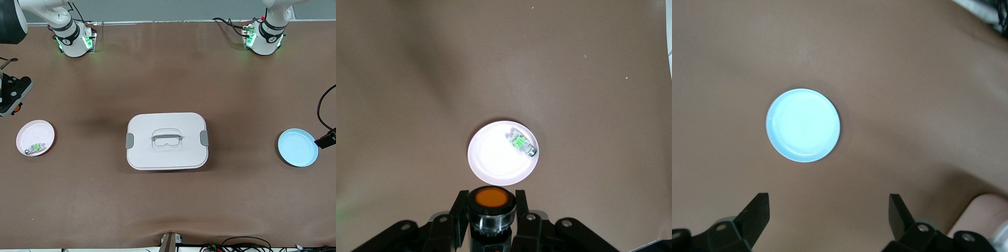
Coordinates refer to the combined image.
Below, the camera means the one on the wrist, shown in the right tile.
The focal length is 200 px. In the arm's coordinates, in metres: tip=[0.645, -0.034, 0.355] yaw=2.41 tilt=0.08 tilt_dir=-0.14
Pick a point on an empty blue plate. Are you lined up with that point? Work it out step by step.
Empty blue plate: pixel (802, 125)
Going straight down, the gripper lands at: (846, 134)
Error right in the image ~ -0.110 m
Error up in the image ~ 0.025 m
Image right, in the arm's axes = (cos(yaw), sin(yaw)) = (cos(2.41), sin(2.41)) = (-0.744, 0.668)
Image up, in the arm's axes = (-sin(yaw), cos(yaw)) = (-0.668, -0.744)
Move = error right * image right + error up * image up = -0.110 * (-0.744, 0.668) + 0.025 * (-0.668, -0.744) = (0.065, -0.092) m
Goal = tip + move = (0.645, -0.034) + (0.065, -0.092) = (0.710, -0.126) m
Distance to move = sqrt(0.065**2 + (-0.092)**2) = 0.113 m
Lined up (within 0.02 m)? 0.113 >= 0.02, so no
